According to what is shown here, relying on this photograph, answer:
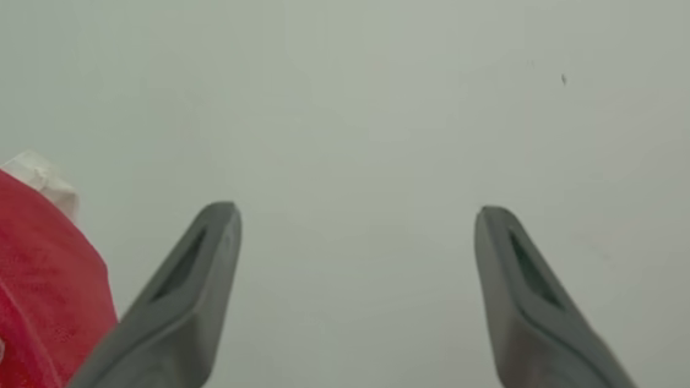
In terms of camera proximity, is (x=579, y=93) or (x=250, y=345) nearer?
(x=579, y=93)

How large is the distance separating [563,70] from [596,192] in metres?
0.120

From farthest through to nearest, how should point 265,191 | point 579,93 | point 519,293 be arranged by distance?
1. point 265,191
2. point 579,93
3. point 519,293

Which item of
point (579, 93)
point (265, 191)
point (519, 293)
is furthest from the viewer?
point (265, 191)

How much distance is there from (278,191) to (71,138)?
0.790 feet

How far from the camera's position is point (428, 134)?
0.580m

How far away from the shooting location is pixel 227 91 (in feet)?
2.016

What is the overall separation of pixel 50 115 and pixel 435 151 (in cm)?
42.1

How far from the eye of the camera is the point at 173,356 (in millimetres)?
82

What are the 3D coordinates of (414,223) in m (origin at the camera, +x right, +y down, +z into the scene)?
(0.070, 0.030, 0.604)

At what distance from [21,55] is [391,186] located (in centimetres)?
42.6

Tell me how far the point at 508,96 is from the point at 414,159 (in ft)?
0.353

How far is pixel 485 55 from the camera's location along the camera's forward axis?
1.809ft

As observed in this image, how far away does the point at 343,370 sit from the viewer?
0.660m

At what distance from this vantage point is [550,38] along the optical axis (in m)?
0.536

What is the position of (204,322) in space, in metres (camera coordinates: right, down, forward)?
(-0.021, 0.019, 0.088)

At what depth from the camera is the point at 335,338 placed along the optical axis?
2.142 ft

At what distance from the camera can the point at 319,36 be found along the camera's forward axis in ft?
1.909

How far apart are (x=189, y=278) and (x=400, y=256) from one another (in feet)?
1.746

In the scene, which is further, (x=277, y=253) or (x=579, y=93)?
(x=277, y=253)

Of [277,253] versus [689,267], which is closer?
[689,267]

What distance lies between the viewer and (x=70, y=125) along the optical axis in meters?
0.662

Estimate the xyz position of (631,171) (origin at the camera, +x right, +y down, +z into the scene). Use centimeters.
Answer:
(26.6, -2.1, 54.7)
